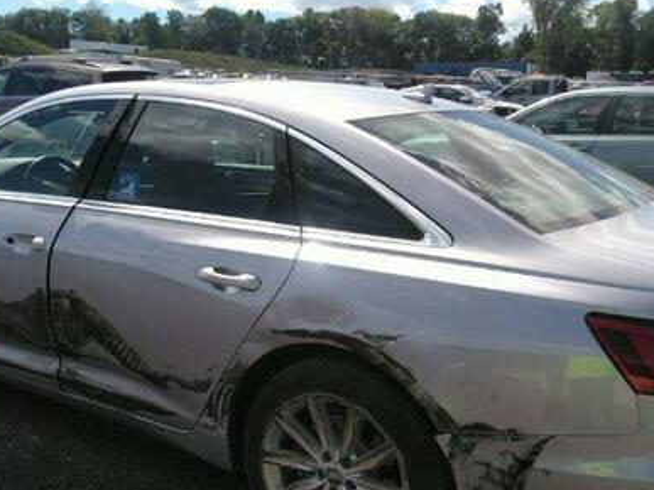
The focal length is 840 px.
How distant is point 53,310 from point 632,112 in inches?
248

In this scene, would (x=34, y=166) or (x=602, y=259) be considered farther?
(x=34, y=166)

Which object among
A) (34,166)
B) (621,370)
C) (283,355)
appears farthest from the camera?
(34,166)

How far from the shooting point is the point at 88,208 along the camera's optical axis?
327cm

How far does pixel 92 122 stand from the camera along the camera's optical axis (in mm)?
3511

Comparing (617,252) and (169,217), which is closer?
(617,252)

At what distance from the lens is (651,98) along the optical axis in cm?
791

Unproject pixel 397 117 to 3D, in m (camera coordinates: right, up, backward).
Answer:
(0.25, 0.46, -3.10)

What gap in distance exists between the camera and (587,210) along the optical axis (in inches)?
112

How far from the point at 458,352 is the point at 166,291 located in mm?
1105

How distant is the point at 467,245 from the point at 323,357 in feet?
1.80

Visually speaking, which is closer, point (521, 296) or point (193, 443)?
point (521, 296)

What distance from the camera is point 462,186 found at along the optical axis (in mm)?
2649

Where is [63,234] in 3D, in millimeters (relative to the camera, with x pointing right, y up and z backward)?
(-1033, 44, -3266)

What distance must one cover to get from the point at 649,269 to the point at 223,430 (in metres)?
1.45

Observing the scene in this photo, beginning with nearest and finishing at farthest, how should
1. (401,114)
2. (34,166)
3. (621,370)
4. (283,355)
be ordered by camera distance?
(621,370) < (283,355) < (401,114) < (34,166)

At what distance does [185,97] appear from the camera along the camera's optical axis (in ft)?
10.7

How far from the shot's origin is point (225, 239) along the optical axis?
2.85 meters

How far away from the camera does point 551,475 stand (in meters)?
2.24

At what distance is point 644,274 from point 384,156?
883mm

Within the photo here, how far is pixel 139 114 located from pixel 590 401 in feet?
6.80

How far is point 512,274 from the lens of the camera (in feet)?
7.68

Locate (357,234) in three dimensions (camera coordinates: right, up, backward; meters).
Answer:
(0.09, 0.03, -2.64)
